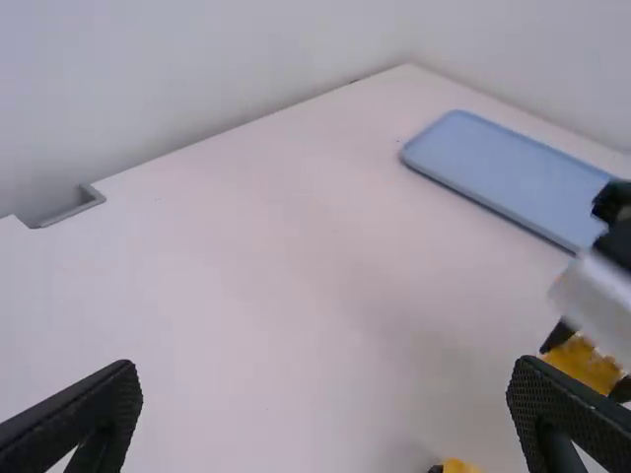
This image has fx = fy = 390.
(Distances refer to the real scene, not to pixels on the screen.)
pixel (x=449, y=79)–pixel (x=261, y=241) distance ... 65.3 centimeters
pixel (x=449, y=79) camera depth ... 81.3 centimeters
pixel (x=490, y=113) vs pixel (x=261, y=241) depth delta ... 36.0 centimeters
